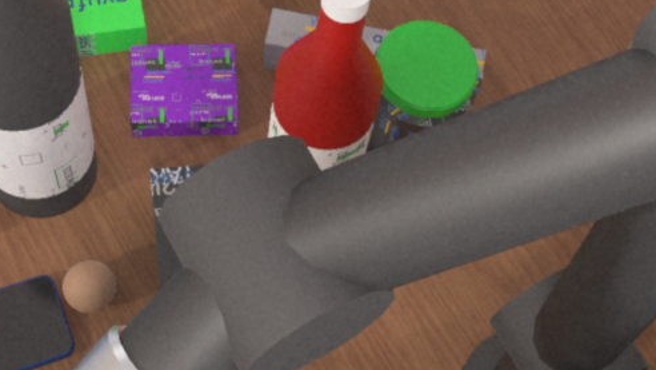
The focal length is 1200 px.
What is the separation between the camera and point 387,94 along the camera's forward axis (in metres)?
0.89

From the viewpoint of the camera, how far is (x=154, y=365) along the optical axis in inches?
20.18

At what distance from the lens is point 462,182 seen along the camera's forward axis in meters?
0.46

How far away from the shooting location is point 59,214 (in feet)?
3.21

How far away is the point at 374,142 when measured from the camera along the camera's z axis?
95.5 cm

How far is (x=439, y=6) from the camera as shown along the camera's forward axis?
43.19 inches

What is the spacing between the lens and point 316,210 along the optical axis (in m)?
0.49

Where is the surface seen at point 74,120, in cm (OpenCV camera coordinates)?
(-18.3, -4.6, 87.0)

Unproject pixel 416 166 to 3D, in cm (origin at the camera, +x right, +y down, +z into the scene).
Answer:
(3.5, -0.7, 47.3)

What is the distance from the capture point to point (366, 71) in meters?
0.81

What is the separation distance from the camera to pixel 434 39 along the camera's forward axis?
0.91 m
